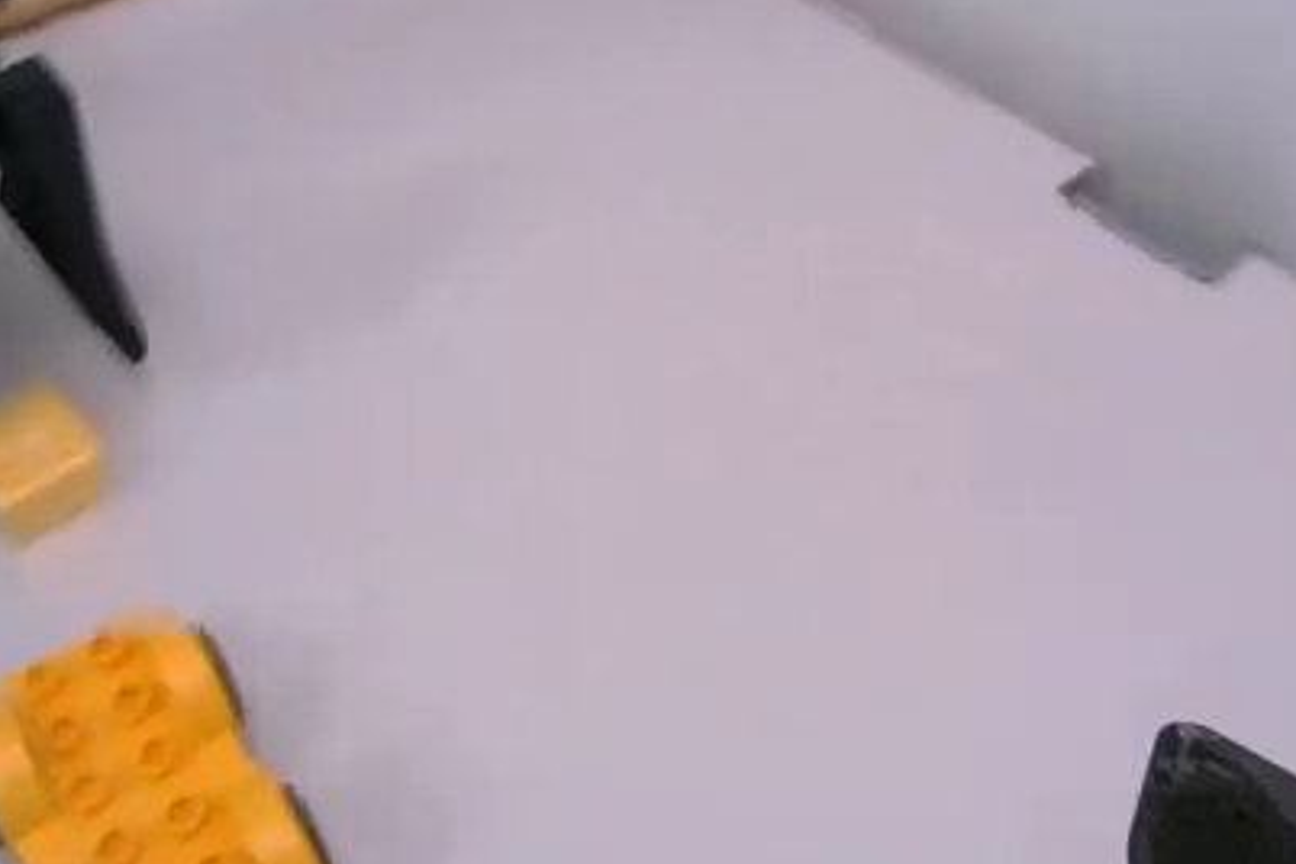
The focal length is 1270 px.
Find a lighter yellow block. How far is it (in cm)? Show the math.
Position in the image: (27, 452)
Opposite edges: (4, 401), (63, 519)
Apparent size = sqrt((63 - 4)**2 + (519 - 401)**2) = 132 px
Real size ~ 3.9 cm
Distance = focal length * real size / apparent size = 1270 * 3.9 / 132 = 37.5 cm
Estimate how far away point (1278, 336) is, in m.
0.428
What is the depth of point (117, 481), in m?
0.369
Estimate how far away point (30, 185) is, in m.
0.355
